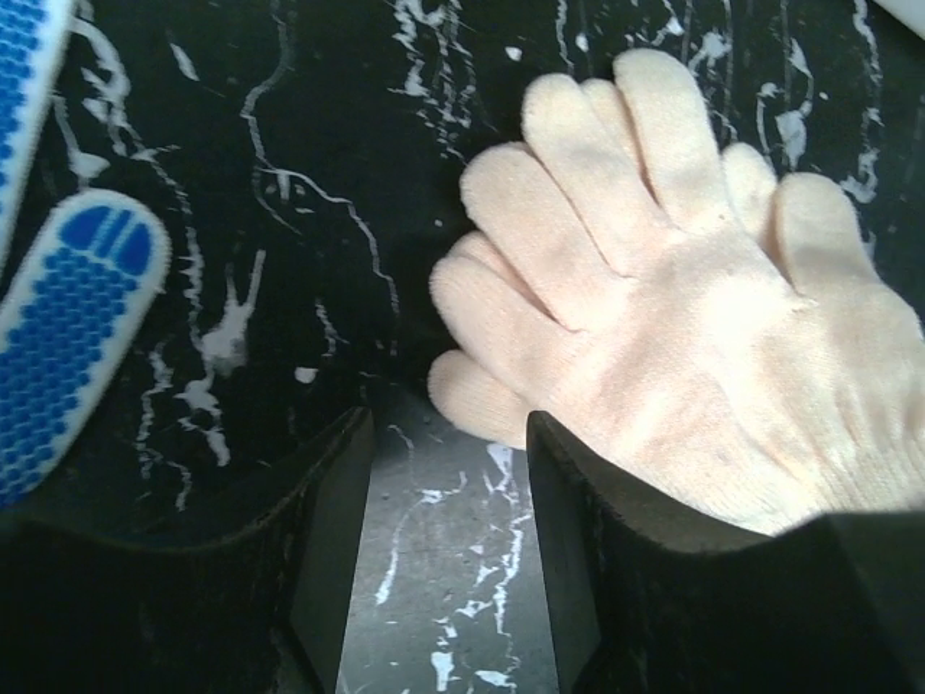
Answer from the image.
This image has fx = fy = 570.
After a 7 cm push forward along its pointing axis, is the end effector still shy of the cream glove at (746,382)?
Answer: No
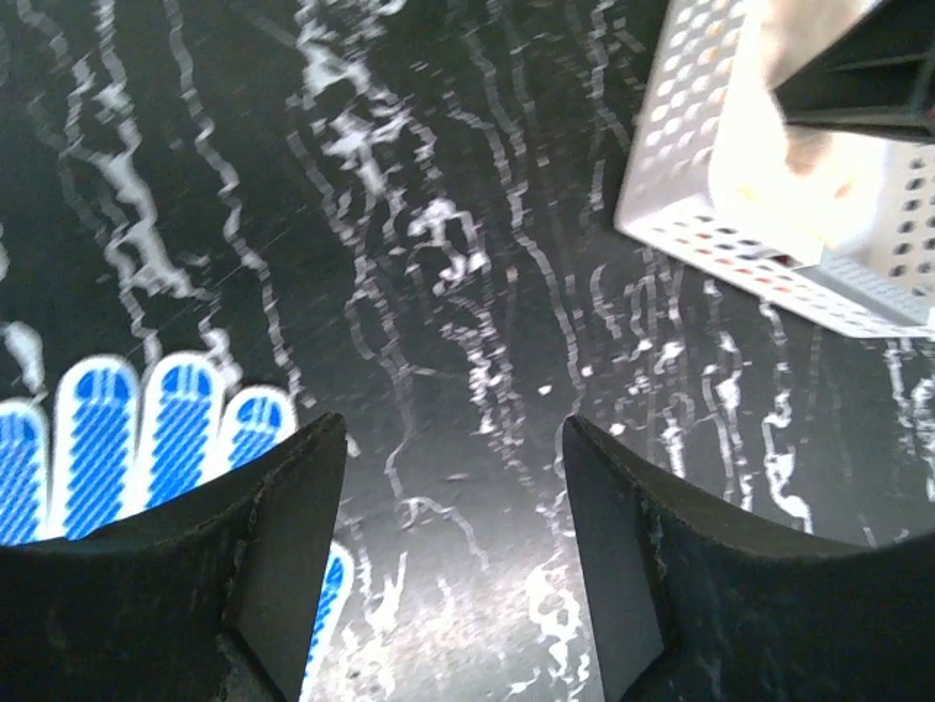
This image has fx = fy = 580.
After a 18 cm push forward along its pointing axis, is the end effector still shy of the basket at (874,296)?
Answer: No
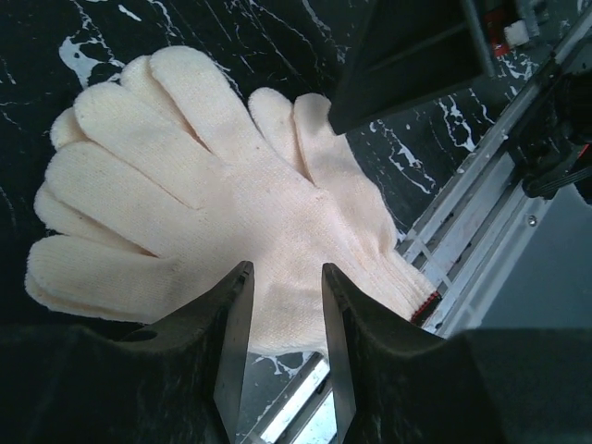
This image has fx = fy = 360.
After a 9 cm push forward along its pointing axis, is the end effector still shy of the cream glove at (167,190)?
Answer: No
